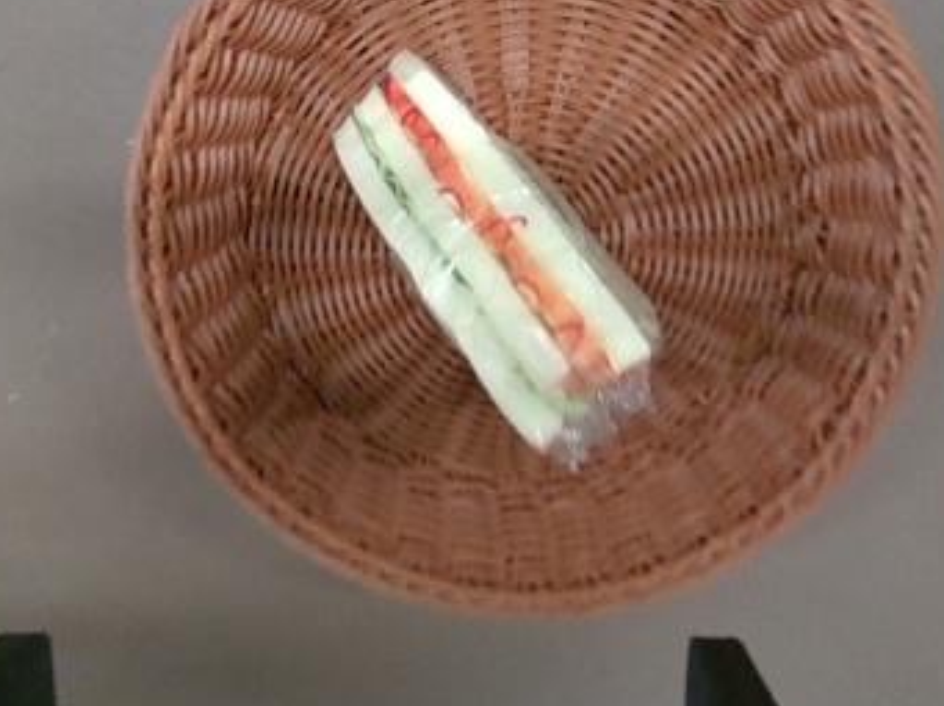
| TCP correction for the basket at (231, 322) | left: 0.076 m, up: 0.003 m |
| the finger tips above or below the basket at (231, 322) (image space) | below |
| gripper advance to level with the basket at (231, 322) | 0.263 m |
